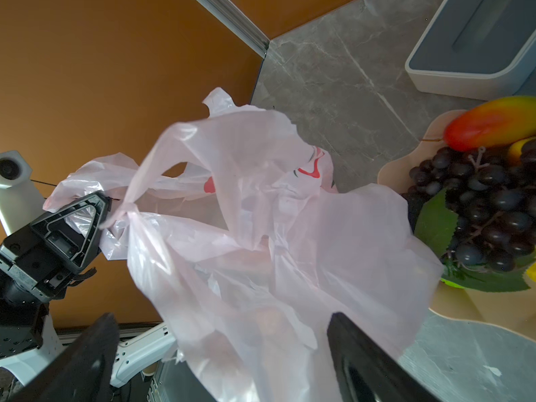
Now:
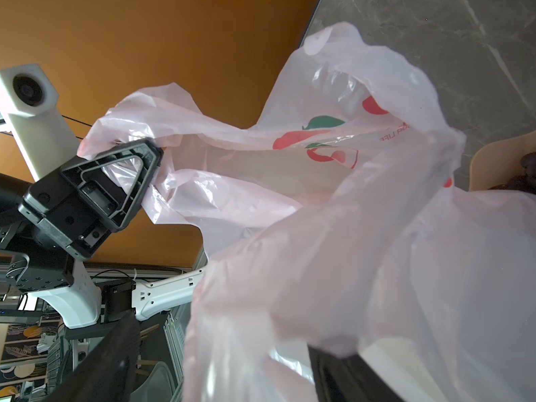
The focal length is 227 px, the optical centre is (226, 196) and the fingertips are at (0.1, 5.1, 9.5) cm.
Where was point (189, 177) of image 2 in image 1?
[135, 218]
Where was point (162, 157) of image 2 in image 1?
[111, 204]
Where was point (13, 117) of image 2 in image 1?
out of view
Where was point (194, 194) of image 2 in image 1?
[140, 231]
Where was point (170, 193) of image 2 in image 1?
[120, 232]
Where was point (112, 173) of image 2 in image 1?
[73, 223]
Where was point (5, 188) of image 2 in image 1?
out of view
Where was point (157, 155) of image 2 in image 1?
[106, 202]
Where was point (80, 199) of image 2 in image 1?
[46, 248]
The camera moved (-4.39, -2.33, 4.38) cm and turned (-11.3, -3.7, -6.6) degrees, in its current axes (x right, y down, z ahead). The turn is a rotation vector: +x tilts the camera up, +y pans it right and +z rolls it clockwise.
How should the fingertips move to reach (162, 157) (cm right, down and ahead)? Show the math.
Same point in image 1: (111, 204)
Lens distortion: small
With the camera's turn undone = (111, 204) rotated by (11.3, 3.7, 6.6) degrees = (129, 147)
Parallax in x = 129 - 162 = -33 px
Pixels from centre = 129 - 226 = -97 px
Depth = (focal length * move right - pixels from centre * move ahead) / parallax = (227 * (-4.39) - (-97) * 4.38) / (-33) = (-996.53 - (-424.86)) / (-33) = -571.67 / (-33) = 17.3 cm
Right of the camera: about -4.9 cm
Down from the camera: about -2.8 cm
Offset = (right, down, depth) - fingertips = (-4.9, -2.8, 17.3) - (0.1, 5.1, 9.5) = (-5.0, -7.9, 7.8) cm
If I closed now, would that point be between the fingertips? no
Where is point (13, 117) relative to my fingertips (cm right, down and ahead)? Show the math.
Same point in image 1: out of view, so can't triangulate
Estimated depth: about 17.4 cm
Right of the camera: about -16.3 cm
Down from the camera: about -5.7 cm
Offset = (right, down, depth) - fingertips = (-16.3, -5.7, 17.4) - (0.1, 5.1, 9.5) = (-16.4, -10.8, 7.9) cm
If I closed now, would that point be between the fingertips? no
